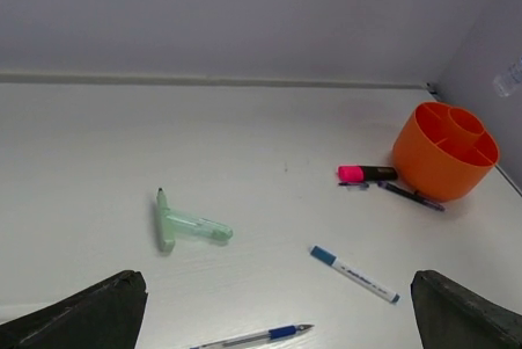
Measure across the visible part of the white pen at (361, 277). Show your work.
Physical size ≈ 12.3 cm
Endpoints: (312, 248), (397, 300)
Size in pixels = √((397 - 312)² + (300 - 248)²) = 100 px
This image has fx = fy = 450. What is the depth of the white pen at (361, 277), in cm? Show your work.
Distance from the camera = focal length · physical size / size in pixels = 450 · 12.3 / 100 = 55.4 cm
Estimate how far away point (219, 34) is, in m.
0.70
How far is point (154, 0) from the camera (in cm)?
61.7
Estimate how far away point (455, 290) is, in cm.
11.8
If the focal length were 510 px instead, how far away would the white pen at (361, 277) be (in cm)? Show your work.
Distance from the camera = focal length · physical size / size in pixels = 510 · 12.3 / 100 = 62.7 cm
